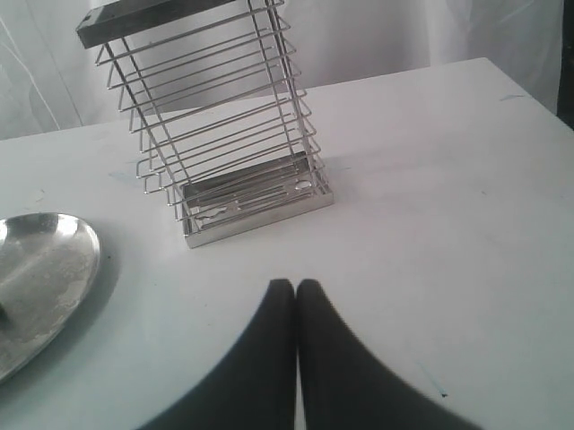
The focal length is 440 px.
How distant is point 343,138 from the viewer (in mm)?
553

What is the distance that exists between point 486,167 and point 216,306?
0.968 ft

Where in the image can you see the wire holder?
(225,125)

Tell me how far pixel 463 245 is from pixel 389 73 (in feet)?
1.561

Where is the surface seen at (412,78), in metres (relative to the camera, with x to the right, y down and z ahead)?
(0.192, -0.182, 0.674)

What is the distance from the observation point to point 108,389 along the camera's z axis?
310 mm

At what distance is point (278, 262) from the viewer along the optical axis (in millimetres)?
385

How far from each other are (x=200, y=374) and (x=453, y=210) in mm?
254

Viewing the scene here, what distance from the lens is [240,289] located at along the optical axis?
366 millimetres

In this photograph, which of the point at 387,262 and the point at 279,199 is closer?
the point at 387,262

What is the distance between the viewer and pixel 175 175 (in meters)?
0.554

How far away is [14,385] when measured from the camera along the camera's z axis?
1.077ft

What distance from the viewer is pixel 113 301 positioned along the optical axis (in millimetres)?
384

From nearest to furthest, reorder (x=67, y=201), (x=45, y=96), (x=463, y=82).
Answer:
(x=67, y=201)
(x=463, y=82)
(x=45, y=96)

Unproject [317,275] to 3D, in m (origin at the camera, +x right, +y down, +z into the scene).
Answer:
(0.027, 0.064, 0.363)

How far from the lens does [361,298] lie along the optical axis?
334 mm

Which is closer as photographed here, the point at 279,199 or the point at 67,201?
the point at 279,199

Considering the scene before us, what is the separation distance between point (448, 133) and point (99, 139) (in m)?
0.522
